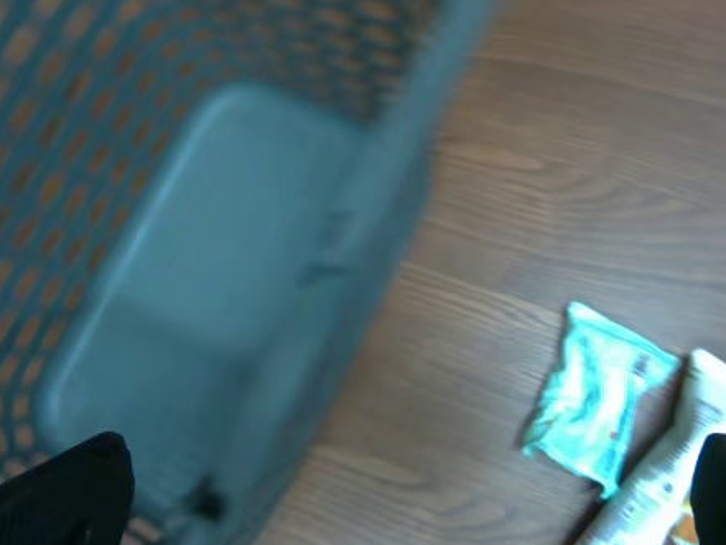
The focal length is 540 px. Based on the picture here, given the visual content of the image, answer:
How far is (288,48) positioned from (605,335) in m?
0.320

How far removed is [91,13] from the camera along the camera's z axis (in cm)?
36.9

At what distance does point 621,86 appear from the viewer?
0.453m

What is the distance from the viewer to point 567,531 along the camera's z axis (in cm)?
39.7

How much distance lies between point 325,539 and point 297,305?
0.325 m

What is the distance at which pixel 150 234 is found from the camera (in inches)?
19.45

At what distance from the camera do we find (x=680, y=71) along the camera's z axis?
444mm

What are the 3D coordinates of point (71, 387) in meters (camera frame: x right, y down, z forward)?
(-0.253, 0.100, 0.482)

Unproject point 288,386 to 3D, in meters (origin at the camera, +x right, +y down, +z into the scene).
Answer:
(-0.024, 0.038, 0.182)

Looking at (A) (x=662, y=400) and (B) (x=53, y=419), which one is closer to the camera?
(A) (x=662, y=400)

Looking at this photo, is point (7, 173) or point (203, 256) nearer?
point (7, 173)

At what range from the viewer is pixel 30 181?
0.387 meters

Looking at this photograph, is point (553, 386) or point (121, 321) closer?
point (553, 386)

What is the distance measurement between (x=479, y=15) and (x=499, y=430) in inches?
12.81

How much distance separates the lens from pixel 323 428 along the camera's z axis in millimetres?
452

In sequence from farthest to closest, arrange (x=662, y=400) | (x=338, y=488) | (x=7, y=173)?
(x=338, y=488), (x=662, y=400), (x=7, y=173)

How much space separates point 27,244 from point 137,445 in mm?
183

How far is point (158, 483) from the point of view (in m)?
0.451

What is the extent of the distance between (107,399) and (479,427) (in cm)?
31.8

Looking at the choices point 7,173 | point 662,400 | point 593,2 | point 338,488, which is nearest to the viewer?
point 7,173

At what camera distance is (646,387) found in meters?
0.383

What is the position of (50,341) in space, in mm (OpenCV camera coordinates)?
(-260, 58, 463)

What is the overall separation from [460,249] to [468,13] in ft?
0.914
